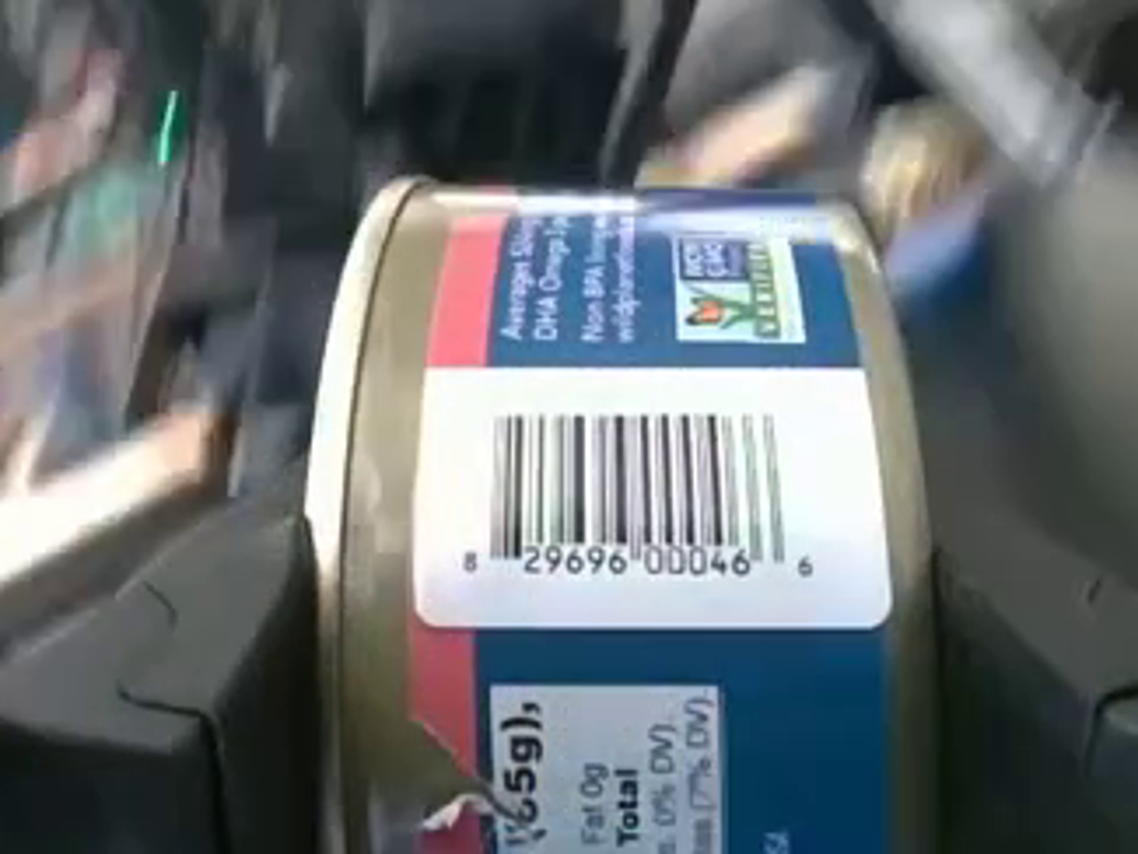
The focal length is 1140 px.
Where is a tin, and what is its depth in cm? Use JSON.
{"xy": [614, 467], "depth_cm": 8.5}
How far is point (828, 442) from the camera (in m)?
0.086
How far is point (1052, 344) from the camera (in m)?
0.420
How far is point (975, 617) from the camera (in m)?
0.082
